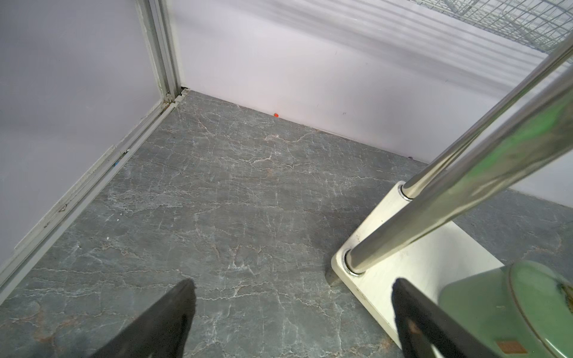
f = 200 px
1. Determine, in the wrist camera frame, whether the TCP must shift up or down to point straight at the green jar.
down
2. How much more forward travel do the fingers need to be level with the green jar in millimetres? Leave out the unit.
39
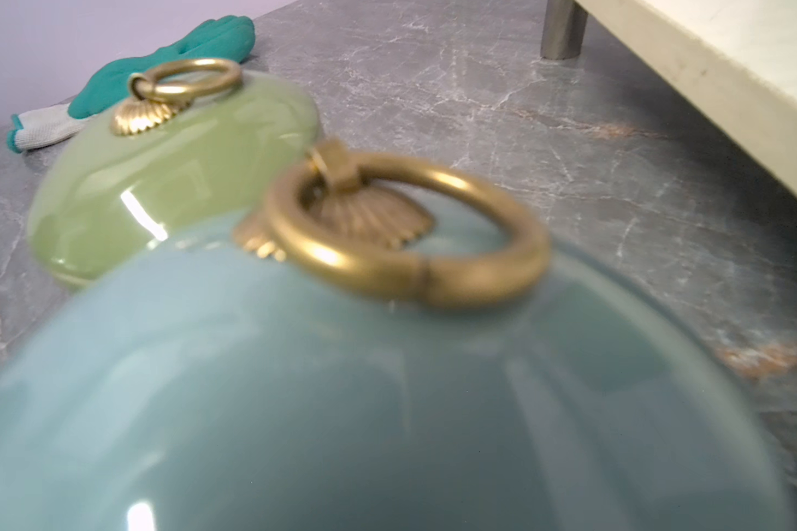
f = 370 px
3. Determine, in the wrist camera frame, whether the TCP must shift up or down to point straight at the olive green tea canister at (176, 158).
up
4. How much more forward travel do the fingers need to be level with the olive green tea canister at (176, 158) in millimetres? Leave out the unit.
14
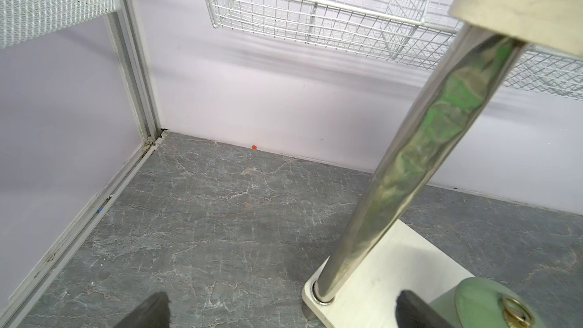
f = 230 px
5. Determine, in the wrist camera frame, whether the TCP must shift up or down to point straight at the green jar.
down
6. How much more forward travel do the fingers need to be level with the green jar in millimetres? Leave out the unit.
69
